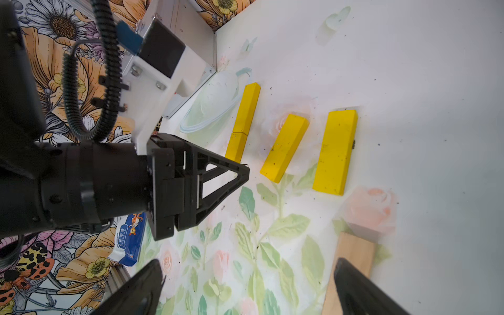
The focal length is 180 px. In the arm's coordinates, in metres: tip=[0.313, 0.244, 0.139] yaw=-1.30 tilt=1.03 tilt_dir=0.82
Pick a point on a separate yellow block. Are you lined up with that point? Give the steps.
Separate yellow block: pixel (252, 89)
Spot straight below the gripper: (330, 251)
Gap right in the image ≈ -0.097 m
Gap up in the image ≈ 0.251 m
Image right, in the arm's axes = (cos(yaw), sin(yaw)) = (cos(-1.30), sin(-1.30)) = (0.267, -0.964)
Image up, in the arm's axes = (-sin(yaw), cos(yaw)) = (0.964, 0.267)
Move = gap right × image right + gap up × image up = -0.097 × (0.267, -0.964) + 0.251 × (0.964, 0.267) = (0.216, 0.161) m
New position = tip + move = (0.313, 0.244) + (0.216, 0.161) = (0.529, 0.405) m
Length of the move = √(0.216² + 0.161²) = 0.269 m
Lined up (within 0.02 m)? 0.269 ≥ 0.02, so no
